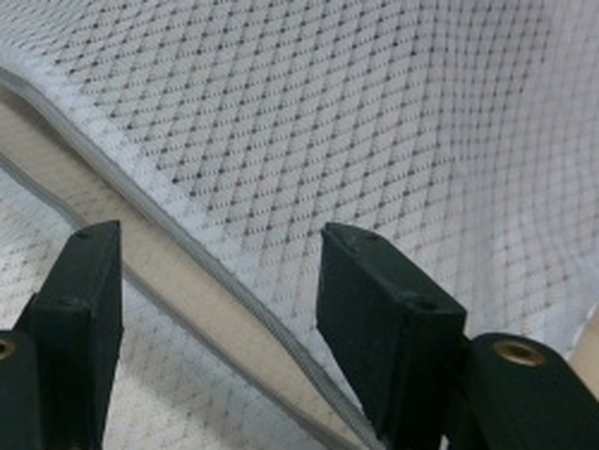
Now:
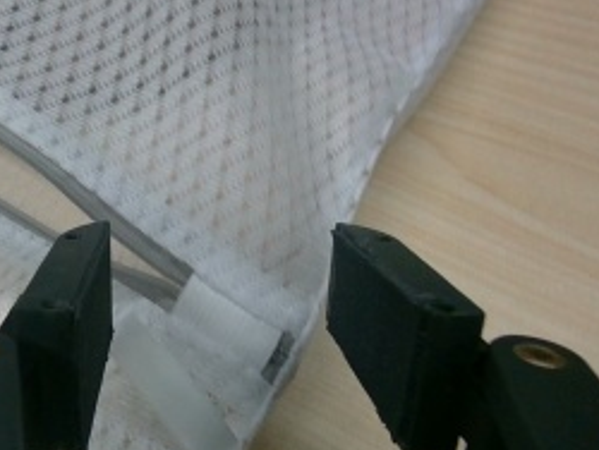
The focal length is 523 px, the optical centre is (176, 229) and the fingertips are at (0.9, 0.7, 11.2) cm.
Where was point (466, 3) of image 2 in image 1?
out of view
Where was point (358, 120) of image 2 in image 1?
[552, 325]
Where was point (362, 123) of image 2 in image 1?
[556, 328]
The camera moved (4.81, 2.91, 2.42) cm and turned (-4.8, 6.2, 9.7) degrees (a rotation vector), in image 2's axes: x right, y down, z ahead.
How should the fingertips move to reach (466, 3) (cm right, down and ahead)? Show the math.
In image 1: out of view, so can't triangulate
Estimated depth ≈ 20.3 cm
Right of the camera ≈ 11.4 cm
Down from the camera ≈ -8.9 cm
From the fingertips = (right, down, depth) - fingertips = (11.4, -8.9, 20.3) - (0.9, 0.7, 11.2) = (10.5, -9.6, 9.1) cm
Between the fingers? no
